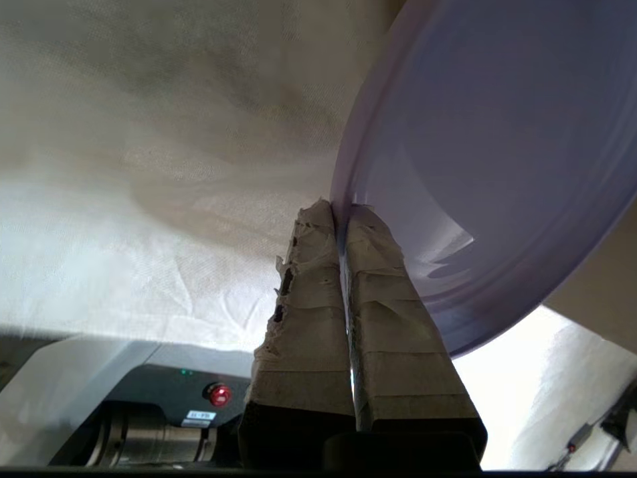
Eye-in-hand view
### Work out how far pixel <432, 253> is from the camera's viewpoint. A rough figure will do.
8 inches

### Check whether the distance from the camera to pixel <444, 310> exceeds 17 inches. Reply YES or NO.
NO

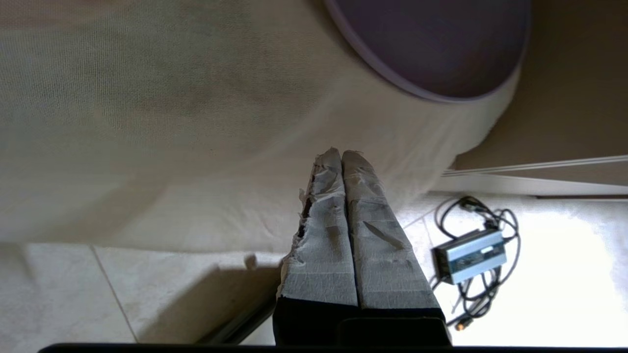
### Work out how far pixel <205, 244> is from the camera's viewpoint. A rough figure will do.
10 inches

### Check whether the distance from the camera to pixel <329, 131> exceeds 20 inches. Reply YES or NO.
NO

